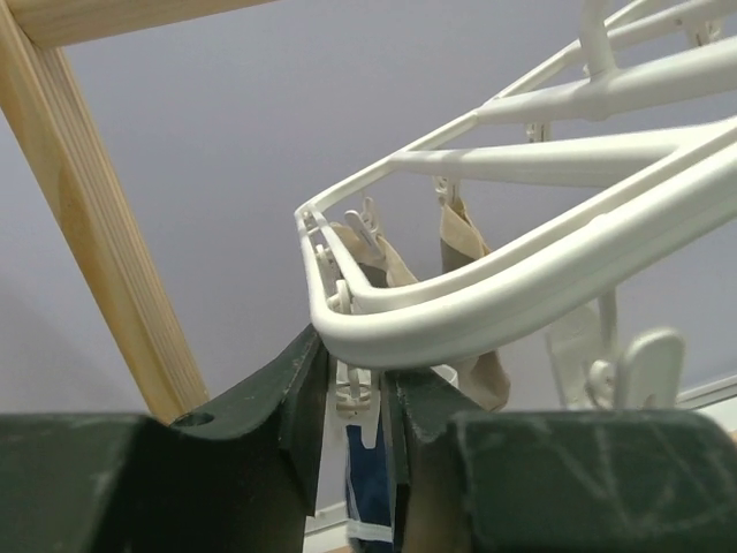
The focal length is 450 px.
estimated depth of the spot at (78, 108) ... 22.1 cm
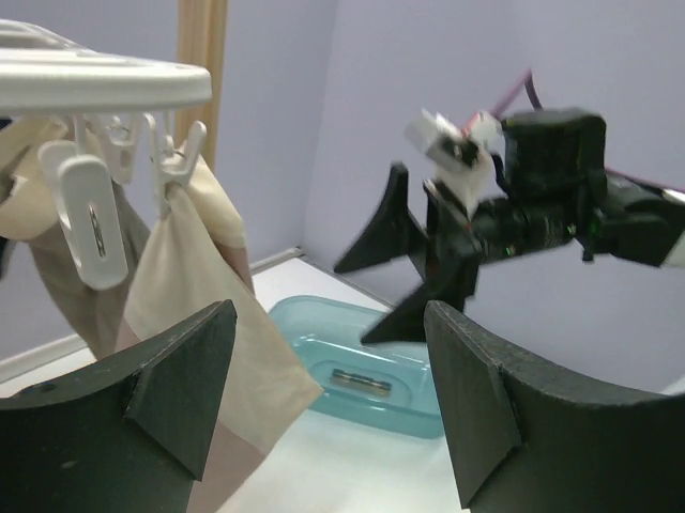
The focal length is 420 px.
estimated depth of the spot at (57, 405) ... 6.0 cm
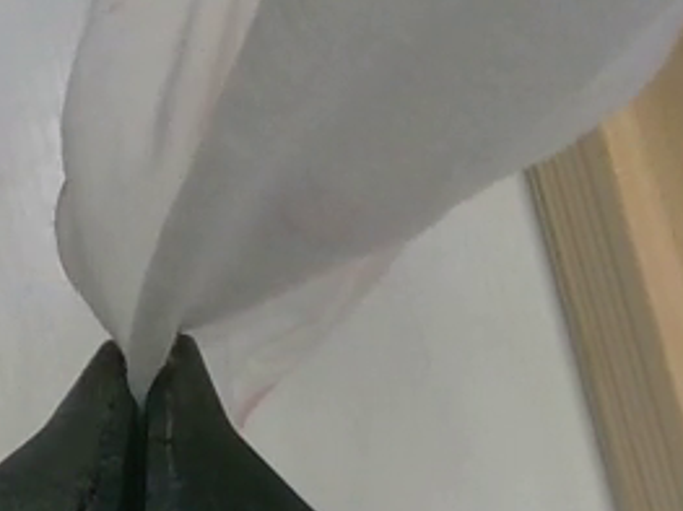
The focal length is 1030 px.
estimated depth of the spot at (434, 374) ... 36.3 cm
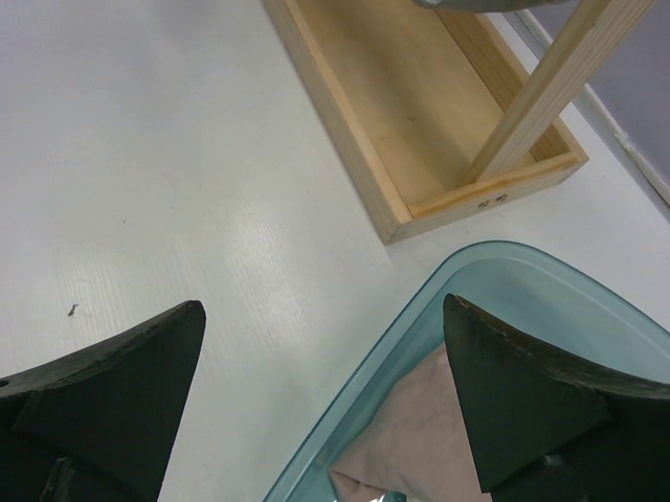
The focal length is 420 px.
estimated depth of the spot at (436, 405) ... 32.5 cm
